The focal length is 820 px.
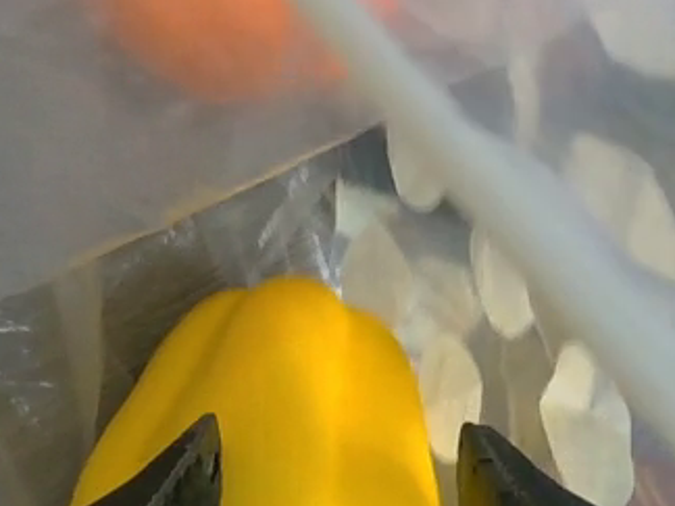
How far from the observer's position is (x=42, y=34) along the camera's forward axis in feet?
0.622

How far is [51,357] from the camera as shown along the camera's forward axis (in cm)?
19.7

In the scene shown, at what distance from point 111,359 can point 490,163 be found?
11.1 cm

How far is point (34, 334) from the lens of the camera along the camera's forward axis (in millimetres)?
194

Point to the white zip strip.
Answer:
(532, 225)

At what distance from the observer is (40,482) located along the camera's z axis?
198 millimetres

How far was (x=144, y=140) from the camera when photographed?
20.1 cm

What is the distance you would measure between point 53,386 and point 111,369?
0.015 m

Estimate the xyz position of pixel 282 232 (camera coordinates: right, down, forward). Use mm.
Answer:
(-15, -5, 224)

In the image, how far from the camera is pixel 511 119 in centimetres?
23.0

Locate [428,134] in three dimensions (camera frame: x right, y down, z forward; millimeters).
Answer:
(24, -31, 219)

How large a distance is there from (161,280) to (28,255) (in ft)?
0.110

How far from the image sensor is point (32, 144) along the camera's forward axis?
0.191 meters

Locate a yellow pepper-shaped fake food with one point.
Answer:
(303,454)

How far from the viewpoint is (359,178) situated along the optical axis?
226 millimetres
